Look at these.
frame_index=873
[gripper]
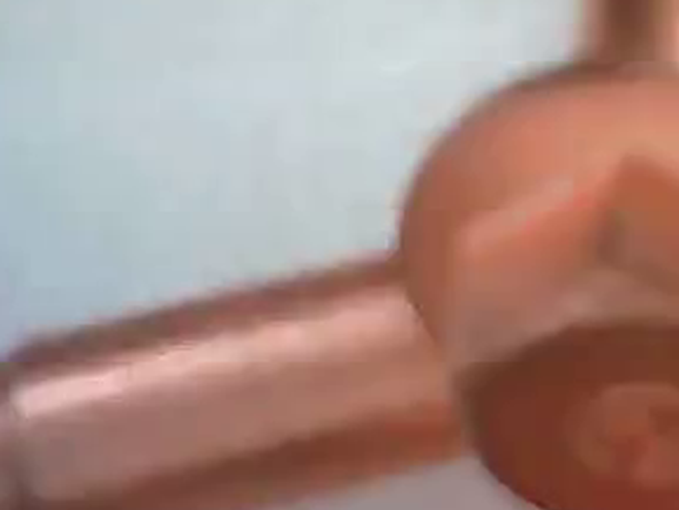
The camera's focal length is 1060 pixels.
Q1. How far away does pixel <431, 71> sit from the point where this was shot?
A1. 5.2 inches.

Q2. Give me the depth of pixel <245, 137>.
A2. 5.5 inches.

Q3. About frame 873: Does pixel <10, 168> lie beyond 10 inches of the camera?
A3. No.

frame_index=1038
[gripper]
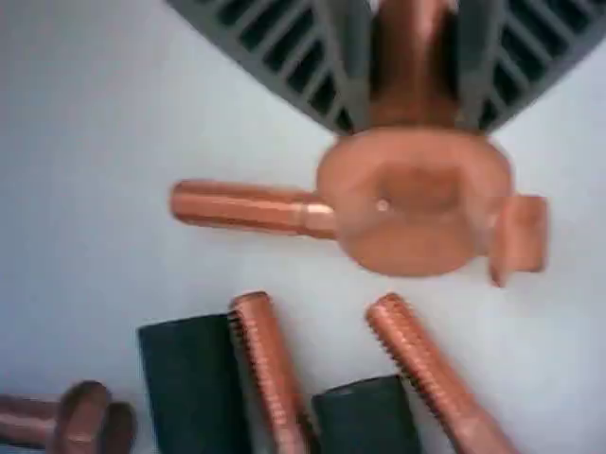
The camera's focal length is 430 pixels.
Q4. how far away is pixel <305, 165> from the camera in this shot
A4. 8.1 inches.

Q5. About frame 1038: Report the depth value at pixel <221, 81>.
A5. 8.0 inches.

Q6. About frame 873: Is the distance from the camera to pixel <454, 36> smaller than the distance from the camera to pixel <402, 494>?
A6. Yes.

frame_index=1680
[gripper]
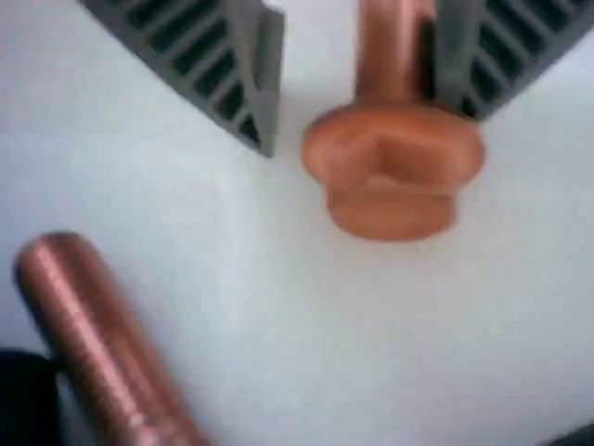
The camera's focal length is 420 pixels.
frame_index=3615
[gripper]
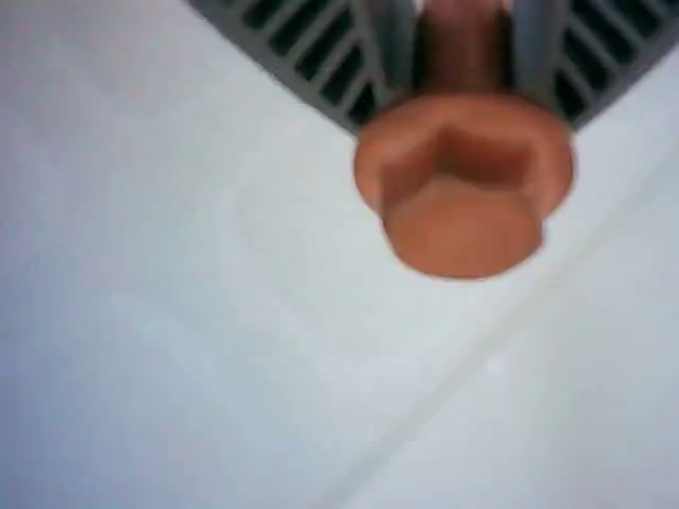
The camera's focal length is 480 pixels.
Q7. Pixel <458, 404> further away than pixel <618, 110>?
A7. Yes.

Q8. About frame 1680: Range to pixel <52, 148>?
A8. 5.0 inches.

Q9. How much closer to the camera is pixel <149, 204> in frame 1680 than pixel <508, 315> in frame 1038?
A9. 3.3 inches.

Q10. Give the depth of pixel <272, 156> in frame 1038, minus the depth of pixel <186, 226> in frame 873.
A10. 2.2 inches.

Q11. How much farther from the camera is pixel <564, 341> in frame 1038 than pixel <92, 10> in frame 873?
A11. 3.4 inches.

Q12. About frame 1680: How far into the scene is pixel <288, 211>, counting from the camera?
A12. 5.2 inches.

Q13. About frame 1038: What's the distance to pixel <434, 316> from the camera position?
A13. 8.3 inches.

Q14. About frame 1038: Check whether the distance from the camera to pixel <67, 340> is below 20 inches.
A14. Yes.

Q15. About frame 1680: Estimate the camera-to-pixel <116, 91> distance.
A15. 4.8 inches.

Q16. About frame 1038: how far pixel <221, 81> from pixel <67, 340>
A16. 5.4 inches.

